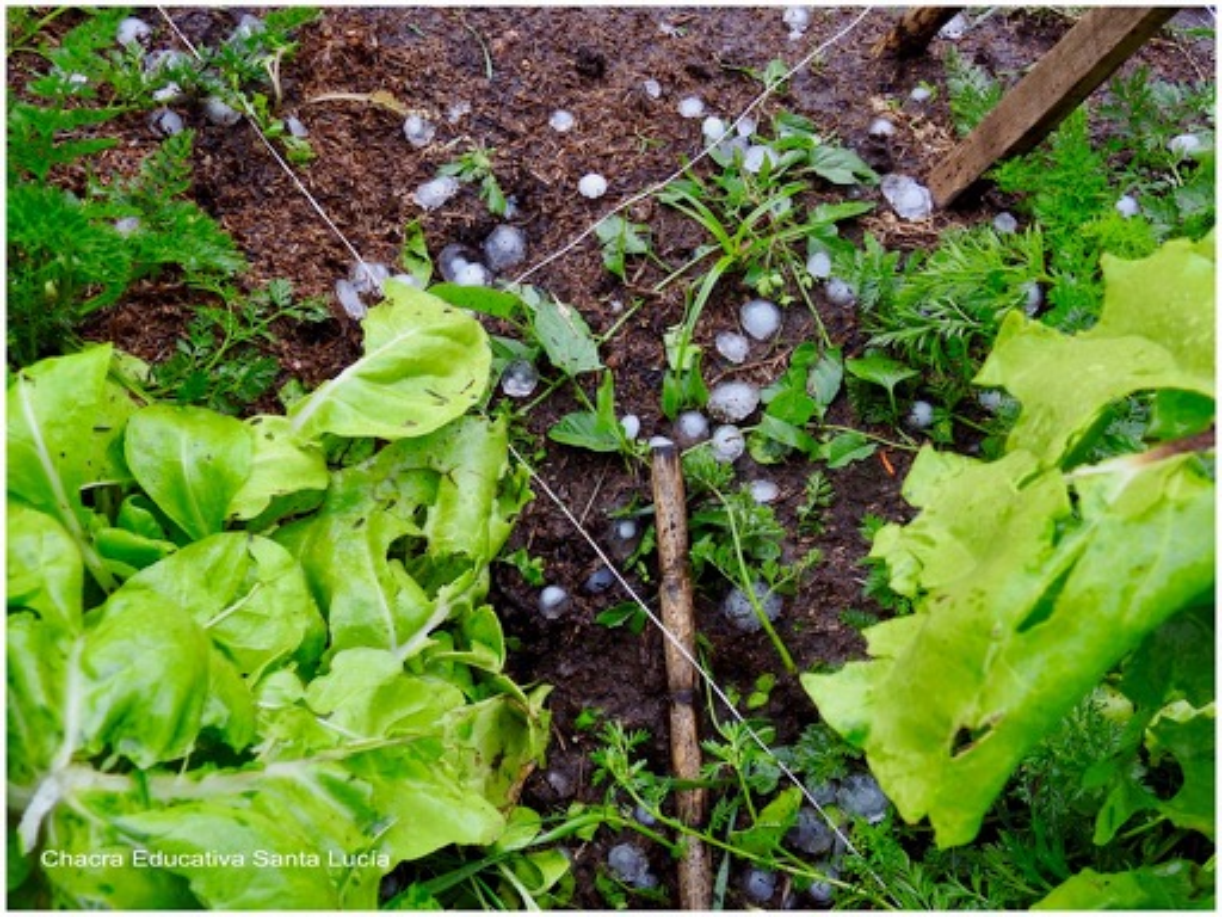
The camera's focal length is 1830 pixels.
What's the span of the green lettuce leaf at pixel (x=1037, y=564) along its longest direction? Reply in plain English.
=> That's around 234 mm.
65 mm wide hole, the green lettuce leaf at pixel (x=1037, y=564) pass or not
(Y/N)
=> N
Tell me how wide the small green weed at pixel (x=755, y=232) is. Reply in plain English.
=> 127 mm, roughly.
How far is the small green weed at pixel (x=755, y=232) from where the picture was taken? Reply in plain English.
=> Looks like 1034 mm.
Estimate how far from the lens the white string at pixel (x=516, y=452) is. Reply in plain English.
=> Estimated at 978 mm.
